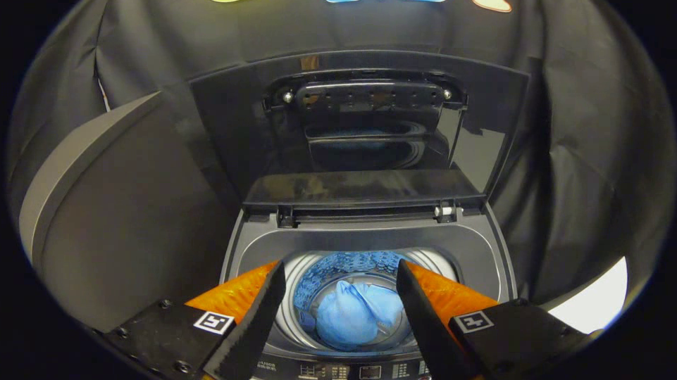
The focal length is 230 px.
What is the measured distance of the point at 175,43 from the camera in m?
0.46

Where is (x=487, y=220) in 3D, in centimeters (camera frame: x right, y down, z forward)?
(22.1, 5.6, 28.9)

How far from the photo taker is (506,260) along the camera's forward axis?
0.757 feet

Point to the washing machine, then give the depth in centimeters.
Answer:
(487,257), 24.9 centimeters

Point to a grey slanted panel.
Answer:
(114, 208)

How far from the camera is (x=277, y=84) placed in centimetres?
19.0

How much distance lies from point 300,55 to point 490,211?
0.34 m

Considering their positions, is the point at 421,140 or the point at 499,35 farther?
the point at 499,35

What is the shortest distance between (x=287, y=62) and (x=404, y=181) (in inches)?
8.21

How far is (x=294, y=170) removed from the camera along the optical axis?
27.3cm

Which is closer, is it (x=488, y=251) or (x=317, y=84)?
(x=317, y=84)

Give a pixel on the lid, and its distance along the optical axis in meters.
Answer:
(367,123), 0.222 meters

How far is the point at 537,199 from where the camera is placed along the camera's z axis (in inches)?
25.64

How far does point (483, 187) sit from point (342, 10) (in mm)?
647

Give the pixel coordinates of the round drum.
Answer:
[311,268]

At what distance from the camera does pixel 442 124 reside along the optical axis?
218mm

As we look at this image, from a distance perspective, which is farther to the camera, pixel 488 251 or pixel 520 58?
pixel 520 58

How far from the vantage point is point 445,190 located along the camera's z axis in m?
0.29

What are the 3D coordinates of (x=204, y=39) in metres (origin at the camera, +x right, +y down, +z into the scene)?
(-0.444, -0.548, 0.490)

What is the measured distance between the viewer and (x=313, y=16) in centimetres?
48.5

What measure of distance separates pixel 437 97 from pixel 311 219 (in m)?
0.24
